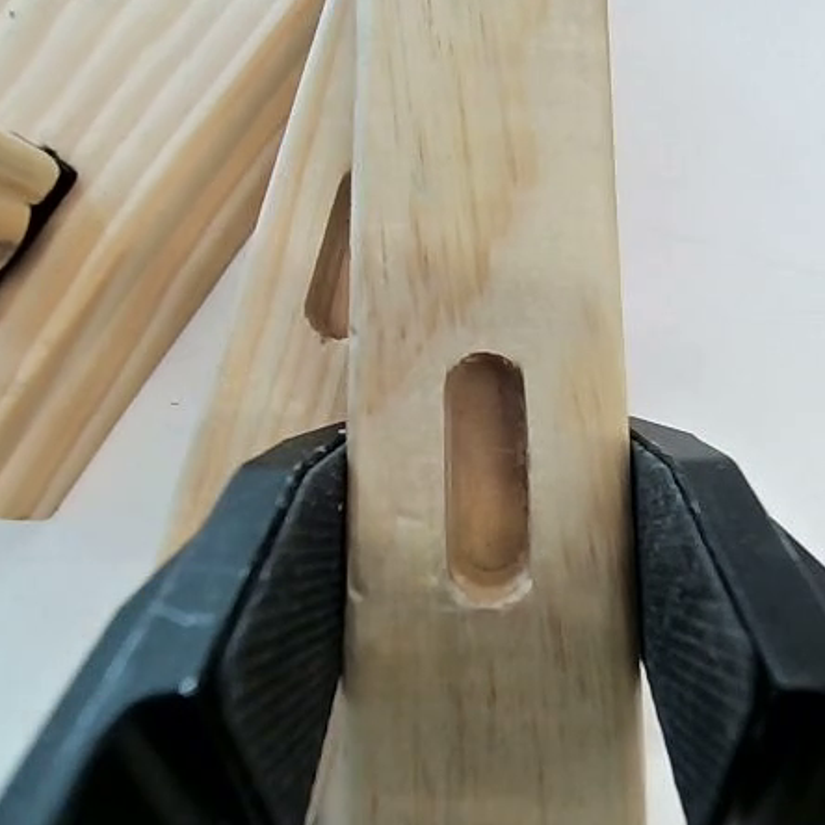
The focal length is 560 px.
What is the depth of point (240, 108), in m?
0.129
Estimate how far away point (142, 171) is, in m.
0.127
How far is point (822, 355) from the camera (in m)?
0.121
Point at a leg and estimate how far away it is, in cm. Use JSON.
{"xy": [487, 175], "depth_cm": 9.1}
